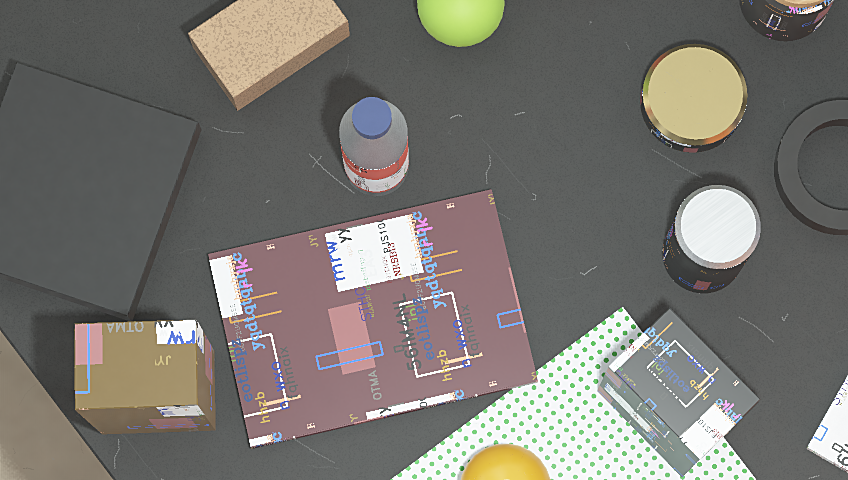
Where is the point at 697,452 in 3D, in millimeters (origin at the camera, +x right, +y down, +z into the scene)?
(205, 159, 1937)

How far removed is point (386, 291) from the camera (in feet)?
6.877

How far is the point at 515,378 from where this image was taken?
6.832 feet

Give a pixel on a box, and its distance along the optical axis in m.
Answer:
(265, 42), 2.098 m

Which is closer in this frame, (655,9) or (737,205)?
(737,205)

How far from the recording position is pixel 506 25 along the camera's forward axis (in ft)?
7.050

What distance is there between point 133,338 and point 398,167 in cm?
26.3

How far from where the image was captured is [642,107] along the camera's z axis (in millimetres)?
2117

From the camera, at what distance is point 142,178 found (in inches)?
82.48

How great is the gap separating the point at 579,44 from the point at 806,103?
0.193 m

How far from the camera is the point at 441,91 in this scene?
2138 millimetres

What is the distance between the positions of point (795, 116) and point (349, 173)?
37.2 cm

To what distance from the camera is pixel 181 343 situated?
193.5cm

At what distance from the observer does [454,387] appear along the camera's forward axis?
2.081m

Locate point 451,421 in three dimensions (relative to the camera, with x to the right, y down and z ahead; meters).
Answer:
(0.022, 0.146, 2.087)

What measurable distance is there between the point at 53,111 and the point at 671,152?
506 millimetres
